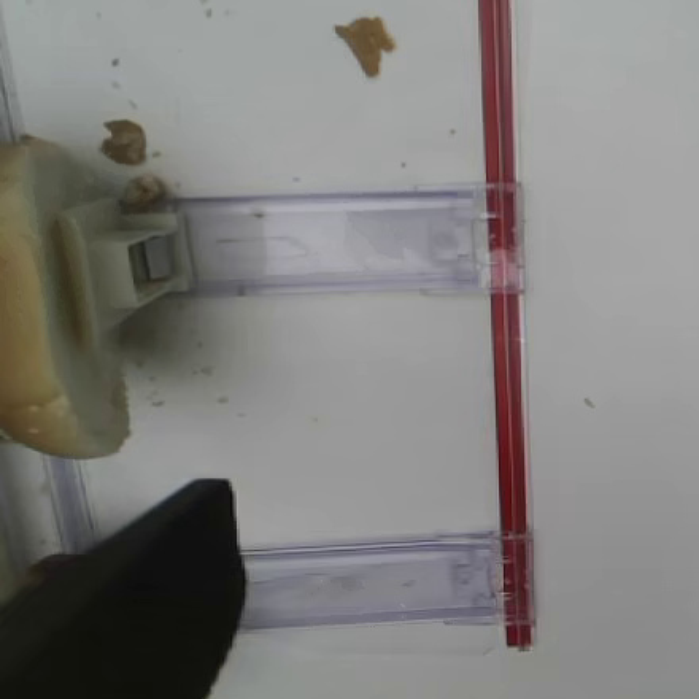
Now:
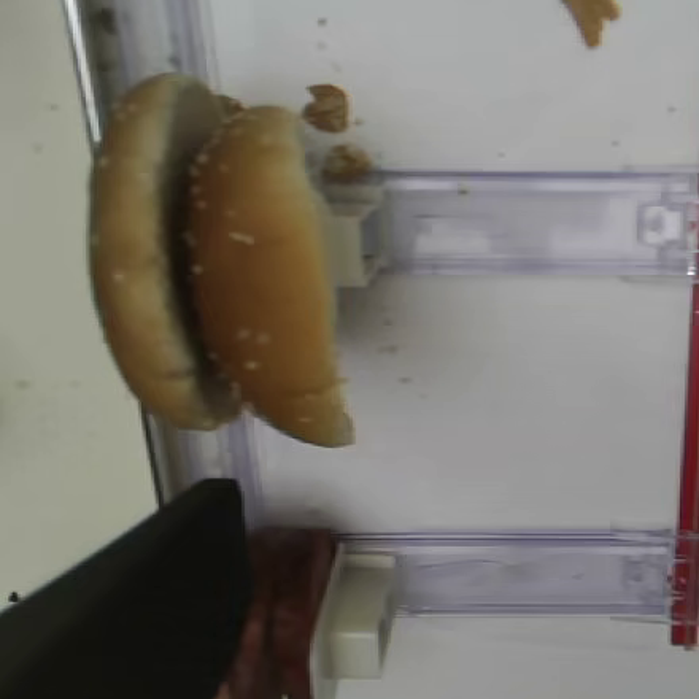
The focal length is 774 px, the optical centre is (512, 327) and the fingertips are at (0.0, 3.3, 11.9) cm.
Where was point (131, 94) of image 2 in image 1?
out of view
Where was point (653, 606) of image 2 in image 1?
[484, 608]
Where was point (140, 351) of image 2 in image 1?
out of view
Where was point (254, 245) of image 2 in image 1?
out of view
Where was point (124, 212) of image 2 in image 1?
out of view
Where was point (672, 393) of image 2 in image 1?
[481, 398]
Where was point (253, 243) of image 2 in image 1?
out of view
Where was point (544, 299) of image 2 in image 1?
[348, 314]
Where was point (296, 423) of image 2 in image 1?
[27, 435]
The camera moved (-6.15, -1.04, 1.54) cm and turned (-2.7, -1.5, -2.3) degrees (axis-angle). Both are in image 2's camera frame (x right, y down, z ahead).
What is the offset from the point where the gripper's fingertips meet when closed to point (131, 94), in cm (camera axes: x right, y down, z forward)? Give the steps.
Match in image 1: out of view, so can't triangulate
Estimated depth ≈ 17.7 cm
Right of the camera = (x − centre x) × depth / focal length = (131 − 512) × 17.7 / 774 = -8.7 cm
Down from the camera = (y − centre y) × depth / focal length = (94 − 327) × 17.7 / 774 = -5.3 cm
From the fingertips = (right, down, depth) − fingertips = (-8.7, -5.3, 17.7) − (0.0, 3.3, 11.9) = (-8.7, -8.6, 5.8) cm
Between the fingers? no
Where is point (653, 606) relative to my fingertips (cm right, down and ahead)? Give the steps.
Match in image 1: (484, 608)
Lens distortion: small
With the camera's turn undone = (484, 608) rotated by (2.7, 1.5, 2.3) degrees = (494, 566)
Parallax in x = 494 − 653 = -159 px
Pixels from centre = 494 − 512 = -18 px
Depth = (focal length × move right − pixels from centre × move ahead) / parallax = (774 × (-6.15) − (-18) × 1.54) / (-159) = (-4760.1 − (-27.72)) / (-159) = -4732.38 / (-159) = 29.8 cm
Right of the camera = (x − centre x) × depth / focal length = (653 − 512) × 29.8 / 774 = 5.4 cm
Down from the camera = (y − centre y) × depth / focal length = (606 − 327) × 29.8 / 774 = 10.7 cm
From the fingertips = (right, down, depth) − fingertips = (5.4, 10.7, 29.8) − (0.0, 3.3, 11.9) = (5.4, 7.4, 17.9) cm
Between the fingers? no
